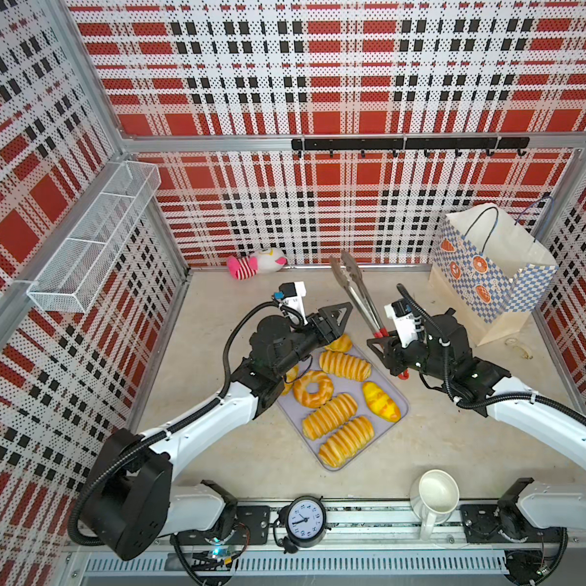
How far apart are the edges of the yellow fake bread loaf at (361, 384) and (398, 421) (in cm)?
12.7
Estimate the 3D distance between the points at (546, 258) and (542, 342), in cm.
28.2
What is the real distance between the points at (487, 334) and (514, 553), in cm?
50.8
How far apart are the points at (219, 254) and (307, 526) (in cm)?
87.6
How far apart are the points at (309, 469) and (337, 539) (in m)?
0.150
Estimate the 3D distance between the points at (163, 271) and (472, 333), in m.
0.982
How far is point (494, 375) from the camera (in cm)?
58.6
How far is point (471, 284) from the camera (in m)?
0.960
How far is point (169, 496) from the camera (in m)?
0.441
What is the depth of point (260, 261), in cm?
116.7
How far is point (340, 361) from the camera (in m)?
0.956
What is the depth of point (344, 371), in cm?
94.3
